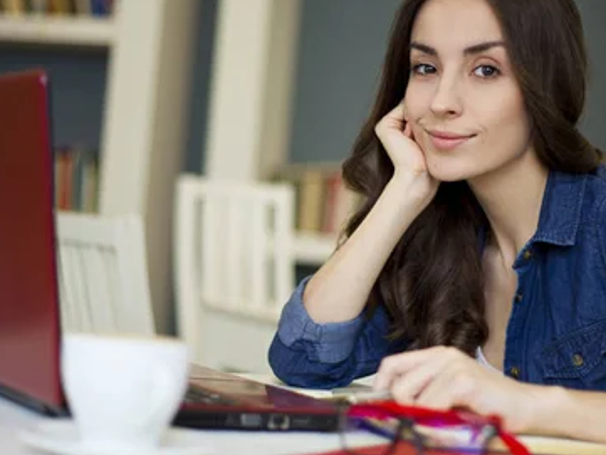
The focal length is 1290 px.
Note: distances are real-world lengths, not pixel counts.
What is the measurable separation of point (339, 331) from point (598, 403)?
20.3 inches

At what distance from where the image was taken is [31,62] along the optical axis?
4.81 meters

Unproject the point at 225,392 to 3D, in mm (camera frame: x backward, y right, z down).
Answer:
(-1045, -62, 133)

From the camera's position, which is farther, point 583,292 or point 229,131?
point 229,131

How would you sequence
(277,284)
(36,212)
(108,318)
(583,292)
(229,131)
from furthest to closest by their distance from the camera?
(229,131) > (277,284) > (108,318) > (583,292) > (36,212)

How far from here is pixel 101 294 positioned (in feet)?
5.36

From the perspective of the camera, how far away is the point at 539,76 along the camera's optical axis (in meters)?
1.48

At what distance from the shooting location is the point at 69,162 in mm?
4464

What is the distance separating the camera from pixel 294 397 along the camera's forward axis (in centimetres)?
106

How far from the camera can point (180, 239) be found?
11.3 ft

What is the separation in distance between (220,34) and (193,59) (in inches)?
18.6

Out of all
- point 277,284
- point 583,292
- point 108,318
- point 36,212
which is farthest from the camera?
point 277,284

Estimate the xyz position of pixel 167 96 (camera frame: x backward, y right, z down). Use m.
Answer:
(-4.43, -0.47, -0.45)

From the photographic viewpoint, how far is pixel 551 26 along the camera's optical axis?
1.48m

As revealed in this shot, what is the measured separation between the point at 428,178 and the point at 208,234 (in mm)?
1861

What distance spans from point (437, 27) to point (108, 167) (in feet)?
9.43

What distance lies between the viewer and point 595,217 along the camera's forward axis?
1412 millimetres

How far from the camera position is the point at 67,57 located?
15.6ft

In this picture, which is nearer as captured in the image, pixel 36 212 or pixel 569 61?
pixel 36 212

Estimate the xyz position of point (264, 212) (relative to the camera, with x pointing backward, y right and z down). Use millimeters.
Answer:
(-3330, -100, -39)

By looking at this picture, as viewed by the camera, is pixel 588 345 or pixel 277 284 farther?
pixel 277 284

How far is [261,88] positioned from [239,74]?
9 centimetres

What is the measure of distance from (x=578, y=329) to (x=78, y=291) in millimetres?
644
